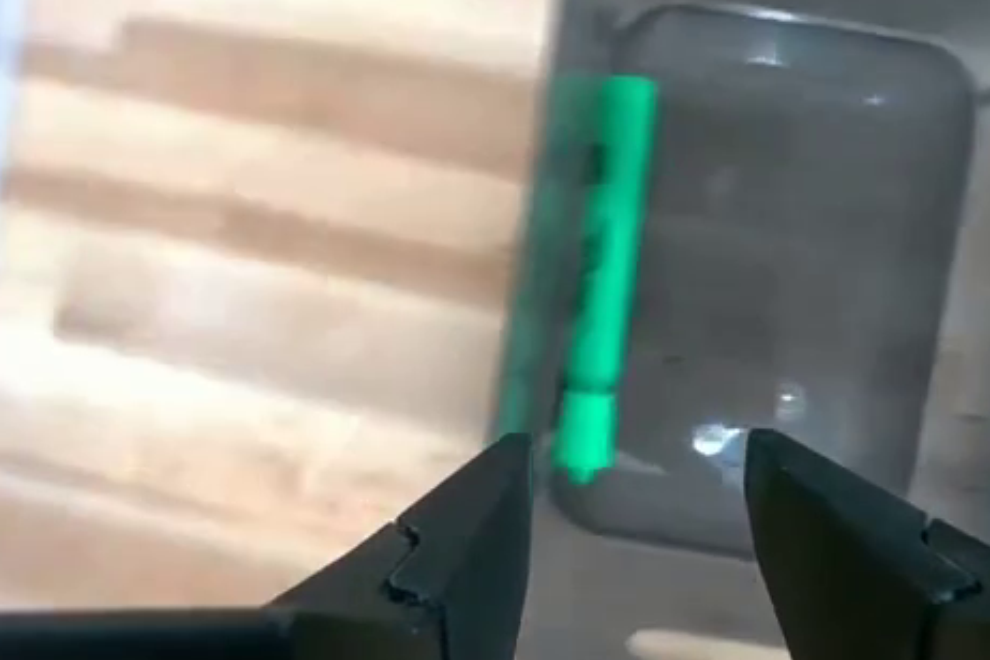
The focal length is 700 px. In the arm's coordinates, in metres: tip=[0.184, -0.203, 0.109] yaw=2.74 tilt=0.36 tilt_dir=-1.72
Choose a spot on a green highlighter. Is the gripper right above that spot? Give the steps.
Green highlighter: pixel (583, 436)
Going straight down, the gripper lands at: (647, 390)
Offset right in the image ≈ -0.020 m
Offset up in the image ≈ -0.013 m
Image right, in the arm's axes = (cos(yaw), sin(yaw)) = (cos(2.74), sin(2.74)) = (-0.920, 0.391)
Image up, in the arm's axes = (-sin(yaw), cos(yaw)) = (-0.391, -0.920)
Move = offset right × image right + offset up × image up = -0.020 × (-0.920, 0.391) + (-0.013) × (-0.391, -0.920) = (0.023, 0.004) m
Goal = tip + move = (0.184, -0.203) + (0.023, 0.004) = (0.207, -0.199) m
Length of the move = √(0.023² + 0.004²) = 0.023 m
Lined up (within 0.02 m)? 0.023 ≥ 0.02, so no
